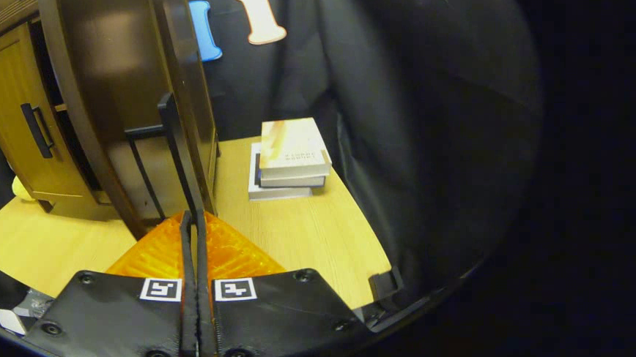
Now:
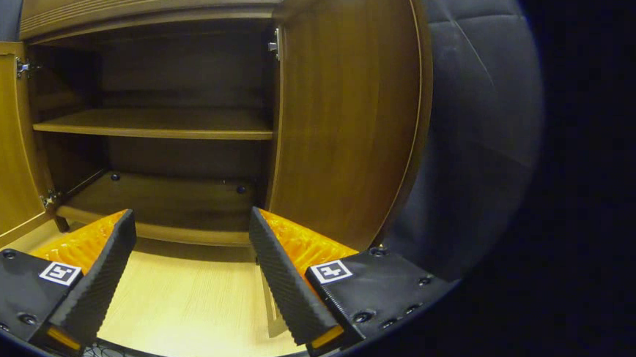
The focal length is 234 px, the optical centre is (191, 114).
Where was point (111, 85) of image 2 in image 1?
hidden
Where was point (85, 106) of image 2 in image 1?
hidden
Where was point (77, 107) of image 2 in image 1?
hidden
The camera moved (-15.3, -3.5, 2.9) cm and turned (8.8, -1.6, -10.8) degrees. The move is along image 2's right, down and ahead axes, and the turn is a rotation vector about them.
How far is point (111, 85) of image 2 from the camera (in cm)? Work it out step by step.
Match in image 1: hidden, so can't triangulate
Depth by eye ≈ 77.6 cm
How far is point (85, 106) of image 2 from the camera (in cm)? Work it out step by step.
Match in image 1: hidden, so can't triangulate
Depth by eye ≈ 71.2 cm
